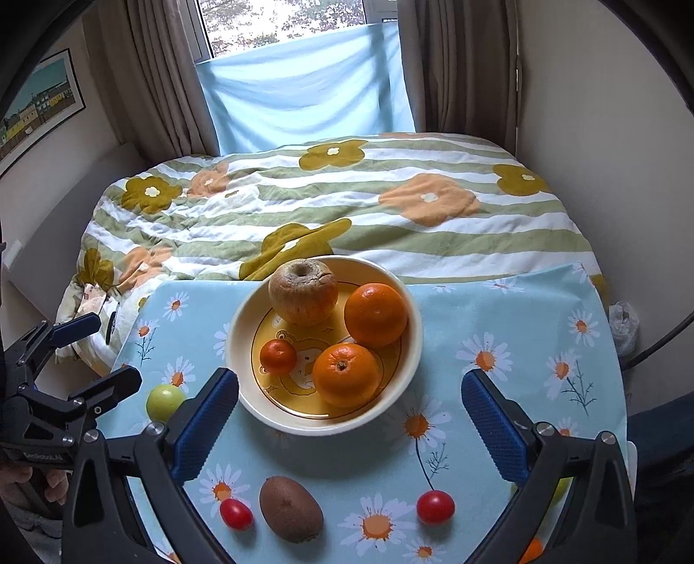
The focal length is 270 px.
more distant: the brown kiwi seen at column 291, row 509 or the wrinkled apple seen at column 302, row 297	the wrinkled apple
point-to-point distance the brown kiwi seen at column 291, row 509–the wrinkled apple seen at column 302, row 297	18.9cm
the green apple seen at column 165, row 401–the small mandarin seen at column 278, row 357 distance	13.9cm
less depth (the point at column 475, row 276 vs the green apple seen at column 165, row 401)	the green apple seen at column 165, row 401
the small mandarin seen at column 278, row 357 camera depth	24.3cm
